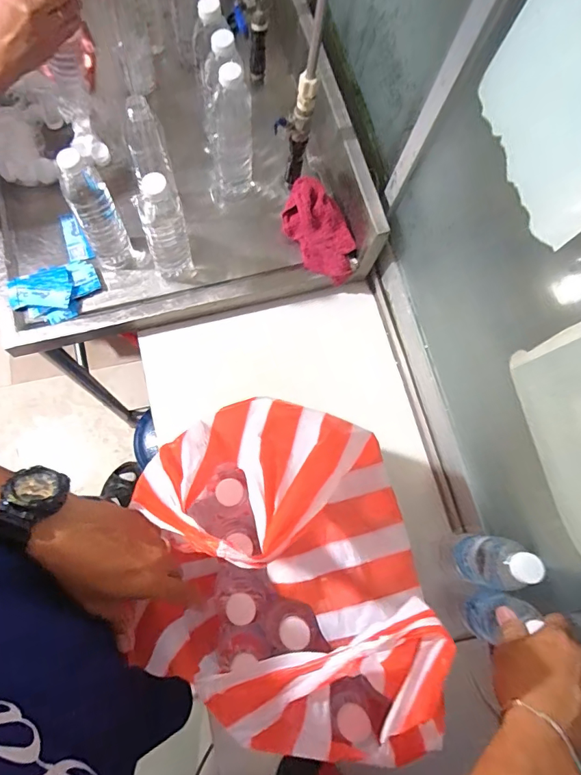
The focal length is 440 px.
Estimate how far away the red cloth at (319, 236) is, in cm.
73.4
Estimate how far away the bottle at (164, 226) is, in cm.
65.5
